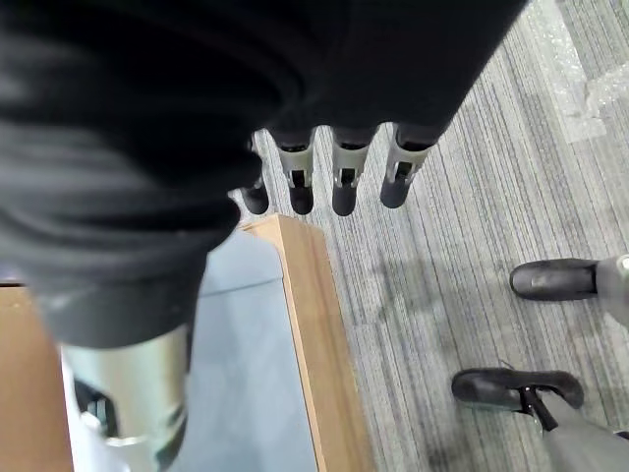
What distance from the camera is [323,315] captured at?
24.03 inches

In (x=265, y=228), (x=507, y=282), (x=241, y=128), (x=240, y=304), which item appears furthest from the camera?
(x=507, y=282)

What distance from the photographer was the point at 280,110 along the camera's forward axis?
6.9 centimetres

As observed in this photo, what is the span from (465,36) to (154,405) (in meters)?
0.106

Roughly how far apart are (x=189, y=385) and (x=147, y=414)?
8.79 inches

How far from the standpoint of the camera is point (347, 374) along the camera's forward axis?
0.649 m

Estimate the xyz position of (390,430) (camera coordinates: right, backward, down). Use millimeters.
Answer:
(196, -660, 371)

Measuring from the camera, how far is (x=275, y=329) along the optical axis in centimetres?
43.6

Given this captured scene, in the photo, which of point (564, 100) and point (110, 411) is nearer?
point (110, 411)

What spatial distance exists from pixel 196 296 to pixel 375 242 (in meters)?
0.639

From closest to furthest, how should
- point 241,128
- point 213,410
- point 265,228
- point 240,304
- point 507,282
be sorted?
1. point 241,128
2. point 213,410
3. point 240,304
4. point 265,228
5. point 507,282

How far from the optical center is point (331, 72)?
0.230 feet

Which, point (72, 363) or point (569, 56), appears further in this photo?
point (569, 56)

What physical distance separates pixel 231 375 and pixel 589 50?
783 mm

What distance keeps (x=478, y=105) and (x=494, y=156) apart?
0.106 metres

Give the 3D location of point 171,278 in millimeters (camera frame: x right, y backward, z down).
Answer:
(-25, -62, 5)

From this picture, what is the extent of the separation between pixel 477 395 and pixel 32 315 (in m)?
0.643

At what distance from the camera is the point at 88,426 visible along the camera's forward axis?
0.073 metres

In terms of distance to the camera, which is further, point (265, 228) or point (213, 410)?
point (265, 228)

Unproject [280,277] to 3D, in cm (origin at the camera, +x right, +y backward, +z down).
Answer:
(-2.6, -47.6, 3.8)

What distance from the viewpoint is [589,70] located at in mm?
535

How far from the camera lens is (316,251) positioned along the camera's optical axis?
2.169 ft

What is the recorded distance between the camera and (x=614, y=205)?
0.519 metres
